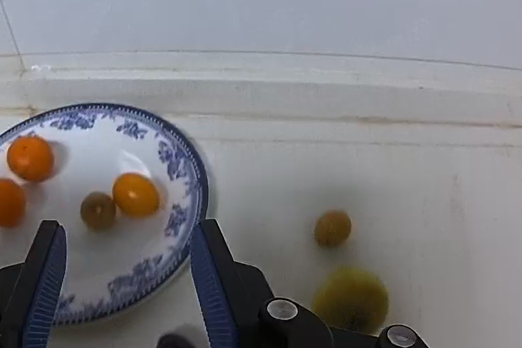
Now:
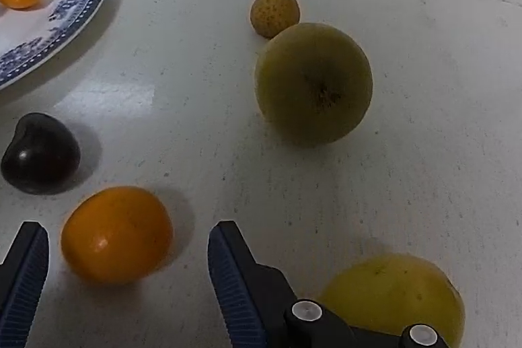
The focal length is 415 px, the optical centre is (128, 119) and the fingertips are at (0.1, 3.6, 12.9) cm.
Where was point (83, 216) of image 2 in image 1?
out of view
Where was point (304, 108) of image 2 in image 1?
[339, 332]
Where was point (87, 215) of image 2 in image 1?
out of view
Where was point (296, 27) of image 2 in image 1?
[342, 263]
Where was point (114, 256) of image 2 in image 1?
out of view
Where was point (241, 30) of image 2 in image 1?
[306, 244]
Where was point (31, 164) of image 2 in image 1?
out of view
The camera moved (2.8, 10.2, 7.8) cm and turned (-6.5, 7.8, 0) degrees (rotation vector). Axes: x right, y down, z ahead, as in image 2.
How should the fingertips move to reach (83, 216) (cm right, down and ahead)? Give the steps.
Same point in image 1: out of view, so can't triangulate
Depth by eye ≈ 12.3 cm
Right of the camera = (x - centre x) × depth / focal length = (83 - 128) × 12.3 / 415 = -1.3 cm
Down from the camera = (y - centre y) × depth / focal length = (216 - 119) × 12.3 / 415 = 2.9 cm
Offset = (right, down, depth) - fingertips = (-1.3, 2.9, 12.3) - (0.1, 3.6, 12.9) = (-1.4, -0.7, -0.6) cm
Between the fingers? yes
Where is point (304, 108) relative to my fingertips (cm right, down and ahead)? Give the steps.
Same point in image 1: (339, 332)
Lens distortion: too large to triangulate
Depth by eye ≈ 14.1 cm
Right of the camera ≈ 6.4 cm
Down from the camera ≈ -0.4 cm
Offset = (right, down, depth) - fingertips = (6.4, -0.4, 14.1) - (0.1, 3.6, 12.9) = (6.3, -4.0, 1.2) cm
Between the fingers? no
